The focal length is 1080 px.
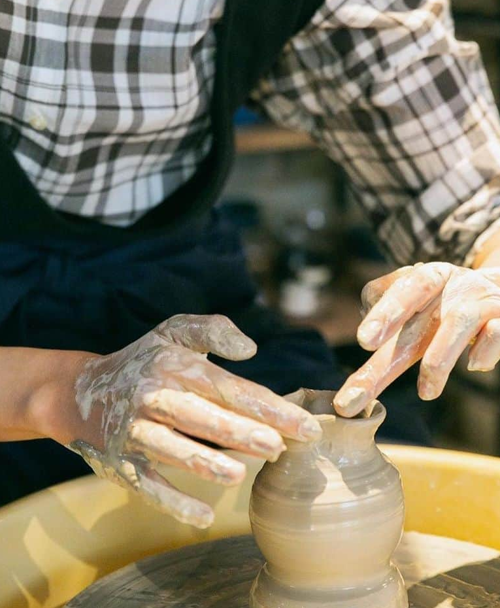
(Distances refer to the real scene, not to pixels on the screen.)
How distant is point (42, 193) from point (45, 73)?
5.4 inches

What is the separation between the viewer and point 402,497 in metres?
0.82

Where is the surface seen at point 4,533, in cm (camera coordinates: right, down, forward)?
(-21, 19, 93)

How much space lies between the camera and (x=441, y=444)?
8.17 ft

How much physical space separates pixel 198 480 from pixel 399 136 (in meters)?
0.43

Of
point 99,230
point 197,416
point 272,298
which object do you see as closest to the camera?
point 197,416

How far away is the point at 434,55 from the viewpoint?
114 centimetres

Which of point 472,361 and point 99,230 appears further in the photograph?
point 99,230

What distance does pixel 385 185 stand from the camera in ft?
4.07

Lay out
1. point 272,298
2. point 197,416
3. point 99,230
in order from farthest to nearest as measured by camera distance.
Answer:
point 272,298 → point 99,230 → point 197,416

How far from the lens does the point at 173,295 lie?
116 centimetres

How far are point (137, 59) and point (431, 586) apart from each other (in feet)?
1.82

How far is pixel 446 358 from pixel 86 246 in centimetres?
47

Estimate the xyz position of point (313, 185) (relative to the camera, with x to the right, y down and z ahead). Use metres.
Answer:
(0.15, -0.29, 2.59)

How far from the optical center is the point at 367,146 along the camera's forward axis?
1.21 metres

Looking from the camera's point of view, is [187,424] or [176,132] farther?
[176,132]

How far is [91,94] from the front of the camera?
3.40 feet

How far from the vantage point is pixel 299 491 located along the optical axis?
79cm

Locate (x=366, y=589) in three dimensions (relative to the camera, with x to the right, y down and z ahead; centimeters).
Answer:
(9, 21, 80)

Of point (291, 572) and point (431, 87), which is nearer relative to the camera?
point (291, 572)

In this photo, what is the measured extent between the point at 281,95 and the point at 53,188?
0.29 metres

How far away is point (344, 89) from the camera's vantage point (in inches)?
45.4

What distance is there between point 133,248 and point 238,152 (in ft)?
3.81
